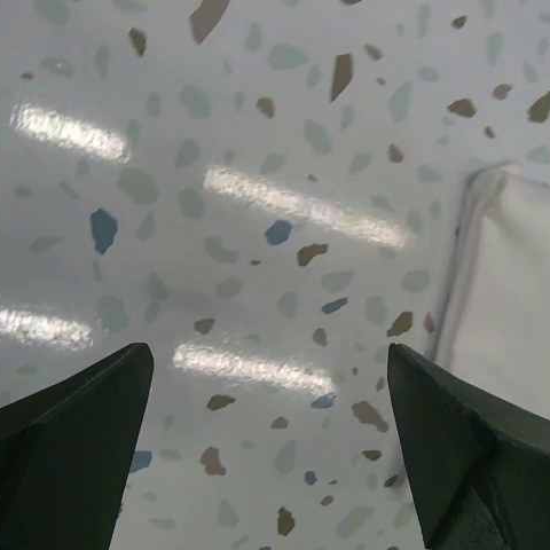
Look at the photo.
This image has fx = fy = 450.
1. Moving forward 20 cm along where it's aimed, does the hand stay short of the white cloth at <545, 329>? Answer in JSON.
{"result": false}
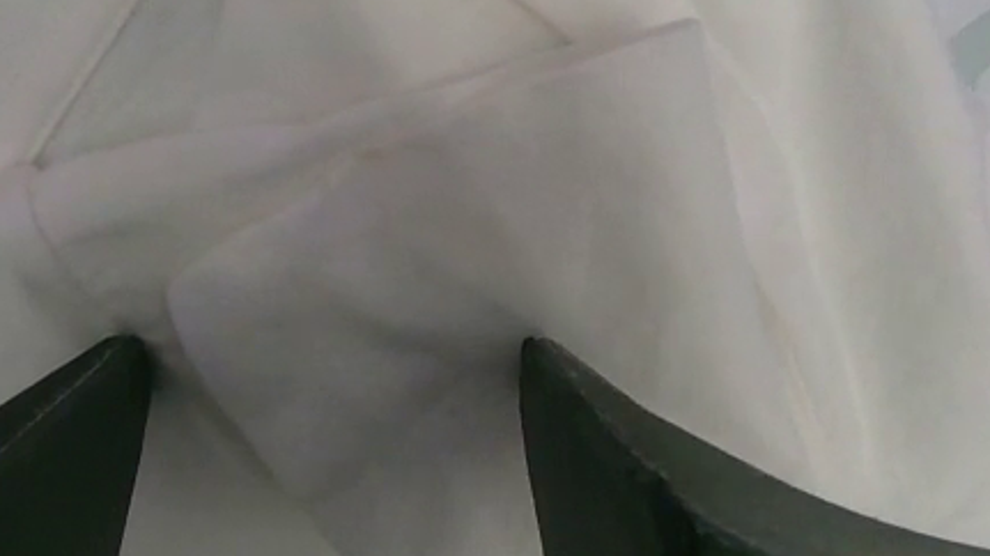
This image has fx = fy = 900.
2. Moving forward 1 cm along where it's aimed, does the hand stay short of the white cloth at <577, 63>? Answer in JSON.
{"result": true}
